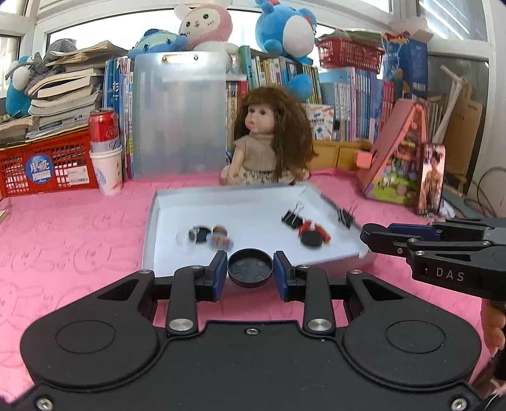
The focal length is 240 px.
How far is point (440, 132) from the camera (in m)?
0.595
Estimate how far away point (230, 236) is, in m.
0.349
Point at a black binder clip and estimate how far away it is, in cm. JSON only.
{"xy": [290, 218], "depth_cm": 39.0}
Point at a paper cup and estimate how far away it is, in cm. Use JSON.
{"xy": [106, 162], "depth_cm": 41.8}
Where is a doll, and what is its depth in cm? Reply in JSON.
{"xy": [273, 134], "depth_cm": 48.9}
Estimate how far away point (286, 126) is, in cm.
46.1
